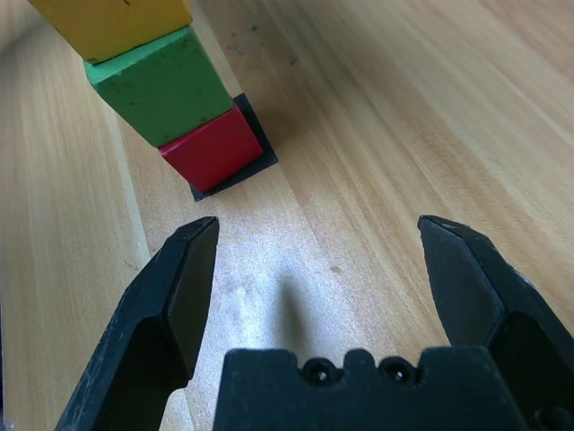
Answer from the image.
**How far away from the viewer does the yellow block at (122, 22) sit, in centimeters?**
11.3

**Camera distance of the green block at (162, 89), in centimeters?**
13.0

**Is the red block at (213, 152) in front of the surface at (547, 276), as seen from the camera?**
no

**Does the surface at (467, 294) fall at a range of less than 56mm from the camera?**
no

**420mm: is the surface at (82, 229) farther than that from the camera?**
no

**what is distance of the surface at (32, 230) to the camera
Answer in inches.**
8.2

